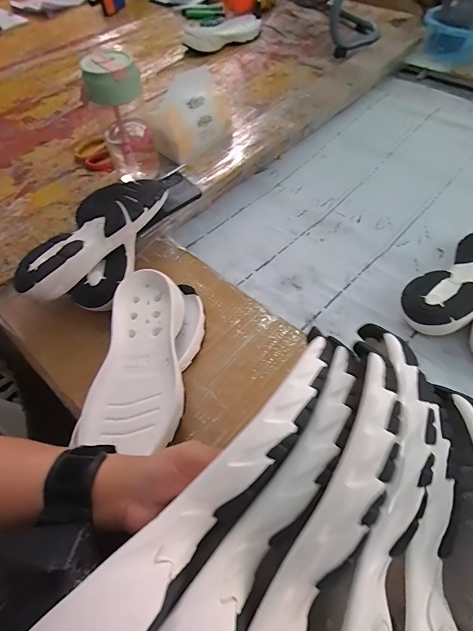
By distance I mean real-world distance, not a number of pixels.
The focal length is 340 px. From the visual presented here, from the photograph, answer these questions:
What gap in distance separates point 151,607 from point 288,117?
801 millimetres

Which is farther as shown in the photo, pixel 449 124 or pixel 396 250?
pixel 449 124

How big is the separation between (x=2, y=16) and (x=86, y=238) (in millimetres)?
1381

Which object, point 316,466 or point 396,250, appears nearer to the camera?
point 316,466

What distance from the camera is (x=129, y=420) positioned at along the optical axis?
0.354 meters

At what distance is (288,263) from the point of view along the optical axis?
0.571 m

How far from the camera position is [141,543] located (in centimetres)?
17.4

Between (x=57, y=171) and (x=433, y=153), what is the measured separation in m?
0.765

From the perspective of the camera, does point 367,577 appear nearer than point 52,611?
No

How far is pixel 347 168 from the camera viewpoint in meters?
0.706

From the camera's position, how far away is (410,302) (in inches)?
18.41

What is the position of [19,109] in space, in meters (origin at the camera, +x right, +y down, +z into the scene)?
(-0.518, -0.492, 0.819)

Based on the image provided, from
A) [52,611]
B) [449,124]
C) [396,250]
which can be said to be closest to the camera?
[52,611]

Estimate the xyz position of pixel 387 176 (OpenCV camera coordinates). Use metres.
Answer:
(0.303, -0.278, 0.686)

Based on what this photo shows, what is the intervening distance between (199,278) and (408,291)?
0.299 m

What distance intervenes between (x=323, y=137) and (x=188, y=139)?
327mm

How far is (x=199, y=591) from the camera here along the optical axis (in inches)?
6.82

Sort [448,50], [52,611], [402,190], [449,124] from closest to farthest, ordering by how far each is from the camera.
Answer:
[52,611] < [402,190] < [449,124] < [448,50]

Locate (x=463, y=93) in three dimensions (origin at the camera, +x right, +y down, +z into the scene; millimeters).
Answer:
(564, -552, 851)

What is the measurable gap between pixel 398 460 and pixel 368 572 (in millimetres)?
63

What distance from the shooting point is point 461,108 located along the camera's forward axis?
2.646ft

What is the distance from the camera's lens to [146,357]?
15.46 inches

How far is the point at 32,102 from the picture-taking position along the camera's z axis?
82.8 cm
